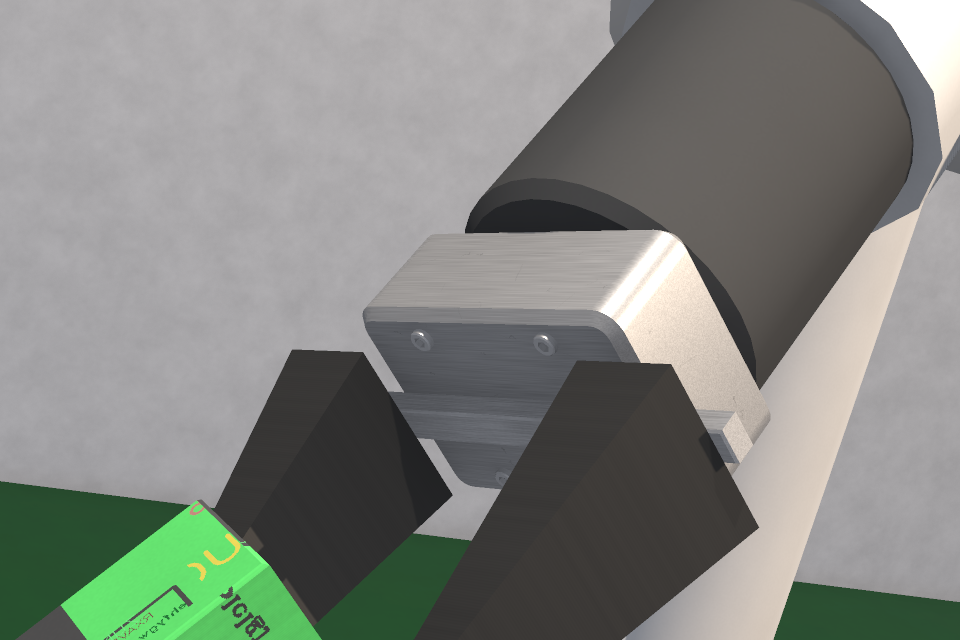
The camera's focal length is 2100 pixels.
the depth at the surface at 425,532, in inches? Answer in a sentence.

From the viewpoint of this photo, the surface at 425,532 is 148.0 inches away.

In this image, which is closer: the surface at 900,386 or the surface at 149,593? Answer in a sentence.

Looking at the surface at 900,386 and the surface at 149,593, the camera sits closer to the surface at 149,593.

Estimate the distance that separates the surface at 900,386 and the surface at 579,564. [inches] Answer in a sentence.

The real-world distance between the surface at 900,386 and the surface at 579,564 is approximately 143.1 inches.

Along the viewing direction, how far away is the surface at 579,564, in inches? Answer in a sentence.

From the lens, the surface at 579,564 is about 14.4 inches away.

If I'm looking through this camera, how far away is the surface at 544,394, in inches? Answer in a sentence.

The picture puts the surface at 544,394 at a depth of 16.2 inches.

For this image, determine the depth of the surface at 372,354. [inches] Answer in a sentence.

The surface at 372,354 has a depth from the camera of 142.1 inches.

